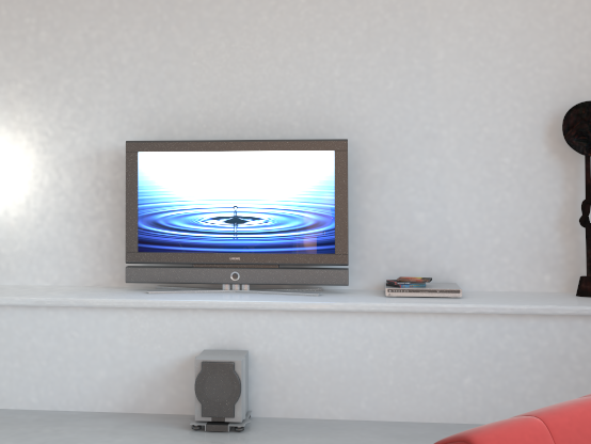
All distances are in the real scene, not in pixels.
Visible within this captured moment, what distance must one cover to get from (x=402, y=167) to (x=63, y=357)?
7.63ft

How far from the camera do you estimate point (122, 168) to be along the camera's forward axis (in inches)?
236

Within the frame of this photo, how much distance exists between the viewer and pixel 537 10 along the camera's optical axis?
577 cm

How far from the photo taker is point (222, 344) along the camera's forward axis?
539 cm

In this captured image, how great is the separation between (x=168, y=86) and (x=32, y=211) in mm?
1200

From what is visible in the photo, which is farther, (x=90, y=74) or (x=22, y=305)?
(x=90, y=74)

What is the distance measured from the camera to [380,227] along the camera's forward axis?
590 cm

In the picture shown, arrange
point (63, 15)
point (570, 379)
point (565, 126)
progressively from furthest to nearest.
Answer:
point (63, 15)
point (565, 126)
point (570, 379)

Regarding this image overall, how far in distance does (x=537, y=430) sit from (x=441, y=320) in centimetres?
275

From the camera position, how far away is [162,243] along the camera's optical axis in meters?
5.76

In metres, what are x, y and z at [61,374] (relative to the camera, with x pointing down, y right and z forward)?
(0.88, -1.35, 5.47)

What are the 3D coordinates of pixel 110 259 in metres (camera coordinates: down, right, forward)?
(0.24, -1.19, 6.03)

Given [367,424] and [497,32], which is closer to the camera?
[367,424]

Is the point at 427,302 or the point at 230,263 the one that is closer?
the point at 427,302

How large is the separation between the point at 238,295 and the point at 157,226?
66 centimetres

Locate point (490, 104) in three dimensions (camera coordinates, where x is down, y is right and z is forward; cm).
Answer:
(-72, 118, 581)

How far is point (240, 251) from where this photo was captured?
572 centimetres

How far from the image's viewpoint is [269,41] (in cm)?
590

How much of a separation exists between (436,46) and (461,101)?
37 centimetres

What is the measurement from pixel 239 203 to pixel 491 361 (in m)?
1.69

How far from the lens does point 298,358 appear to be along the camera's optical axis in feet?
17.6

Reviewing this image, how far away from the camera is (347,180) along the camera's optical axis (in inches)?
223

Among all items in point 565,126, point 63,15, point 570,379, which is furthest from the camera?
point 63,15
